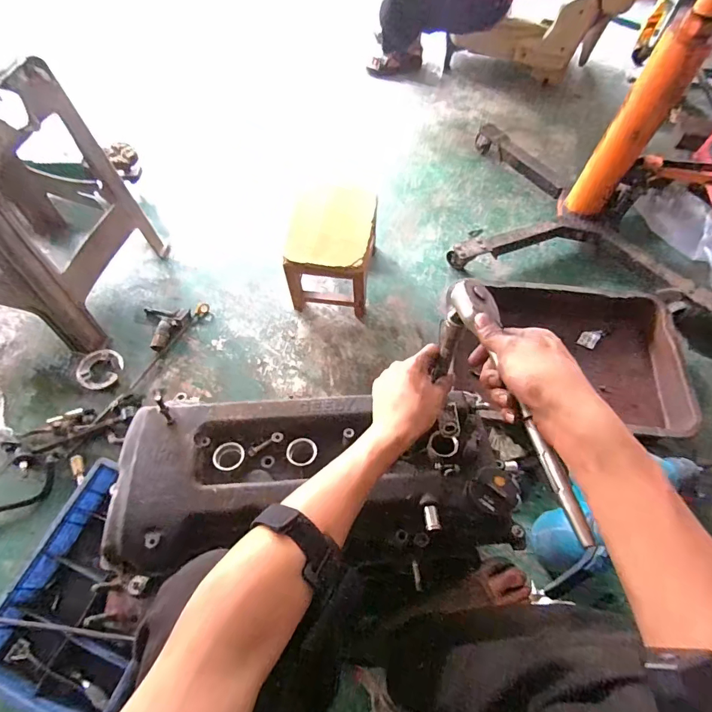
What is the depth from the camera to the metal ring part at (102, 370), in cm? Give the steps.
Edges: (75, 370), (123, 370)
Physical size across the line of sight: about 13.4 cm
Size in the image = 123 - 75 = 48 px
Focal length: about 430 px
Depth = focal length * physical size / size in the image = 430 * 13.4 / 48 = 120.0 cm
